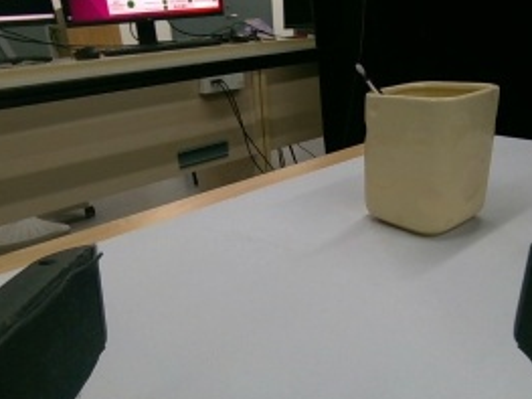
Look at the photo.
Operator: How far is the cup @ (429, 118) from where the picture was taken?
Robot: 31 cm
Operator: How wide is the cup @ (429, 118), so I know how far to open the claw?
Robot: 10 cm
